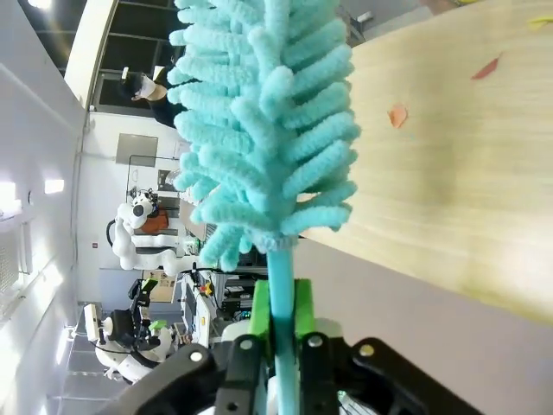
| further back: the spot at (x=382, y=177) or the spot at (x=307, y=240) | spot at (x=307, y=240) |
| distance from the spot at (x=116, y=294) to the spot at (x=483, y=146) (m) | 6.094 |
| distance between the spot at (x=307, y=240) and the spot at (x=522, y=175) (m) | 0.838 |
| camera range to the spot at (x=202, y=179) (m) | 0.118 |
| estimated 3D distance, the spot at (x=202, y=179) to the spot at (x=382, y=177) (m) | 0.171 |
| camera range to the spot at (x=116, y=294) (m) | 5.169 |
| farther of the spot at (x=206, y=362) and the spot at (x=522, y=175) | spot at (x=522, y=175) |
